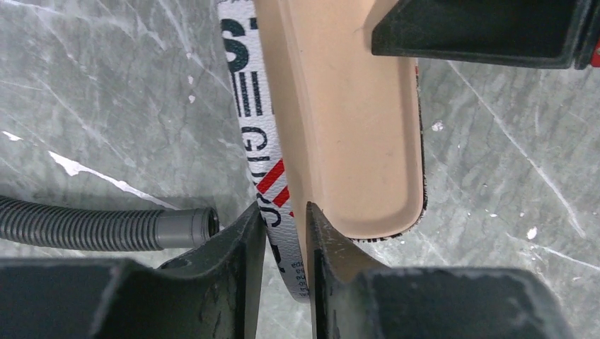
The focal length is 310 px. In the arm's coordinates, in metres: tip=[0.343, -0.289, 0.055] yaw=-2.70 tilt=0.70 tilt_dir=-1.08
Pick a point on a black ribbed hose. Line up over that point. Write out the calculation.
Black ribbed hose: at (36, 224)
Where the gripper would land: (286, 207)
Gap right in the picture ≈ -0.151 m
Gap up in the picture ≈ -0.022 m
Picture right, in the arm's axes = (cos(yaw), sin(yaw)) = (cos(-2.70), sin(-2.70)) = (-0.904, -0.427)
Picture up, in the arm's axes = (-sin(yaw), cos(yaw)) = (0.427, -0.904)
Move = gap right × picture right + gap up × picture up = -0.151 × (-0.904, -0.427) + (-0.022) × (0.427, -0.904) = (0.127, 0.084) m
Target = tip + move = (0.343, -0.289) + (0.127, 0.084) = (0.470, -0.205) m
Distance to move = √(0.127² + 0.084²) = 0.152 m
Lined up already (within 0.02 m)? 0.152 ≥ 0.02, so no
